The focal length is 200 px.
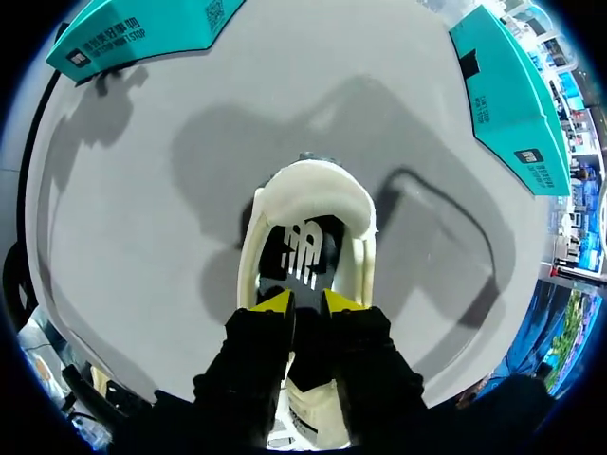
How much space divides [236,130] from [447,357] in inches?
19.04

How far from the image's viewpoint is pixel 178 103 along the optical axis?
163 millimetres

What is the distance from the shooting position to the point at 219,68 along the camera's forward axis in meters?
0.166

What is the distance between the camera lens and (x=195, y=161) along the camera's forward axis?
0.562 feet

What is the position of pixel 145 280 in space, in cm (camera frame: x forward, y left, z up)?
(16.8, 18.7, -7.1)

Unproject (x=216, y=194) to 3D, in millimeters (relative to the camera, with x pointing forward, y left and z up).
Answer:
(176, 87, 23)

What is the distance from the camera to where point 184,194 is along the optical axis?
0.171m

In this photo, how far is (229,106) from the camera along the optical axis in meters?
0.172

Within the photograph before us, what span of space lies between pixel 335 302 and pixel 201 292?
15.6 centimetres

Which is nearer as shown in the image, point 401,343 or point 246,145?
point 246,145

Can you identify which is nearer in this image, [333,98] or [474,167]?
[333,98]

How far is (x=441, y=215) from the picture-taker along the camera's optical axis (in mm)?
212

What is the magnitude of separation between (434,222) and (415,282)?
78mm

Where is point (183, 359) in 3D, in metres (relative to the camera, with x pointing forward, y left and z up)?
(0.177, 0.163, -0.186)

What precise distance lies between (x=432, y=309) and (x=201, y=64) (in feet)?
1.429

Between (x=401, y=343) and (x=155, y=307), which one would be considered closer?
(x=155, y=307)

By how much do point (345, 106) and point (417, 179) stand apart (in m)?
0.115

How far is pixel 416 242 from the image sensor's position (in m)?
0.208

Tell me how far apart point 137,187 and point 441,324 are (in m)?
0.444

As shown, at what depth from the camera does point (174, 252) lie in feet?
0.566

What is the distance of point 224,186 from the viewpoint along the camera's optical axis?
177 millimetres
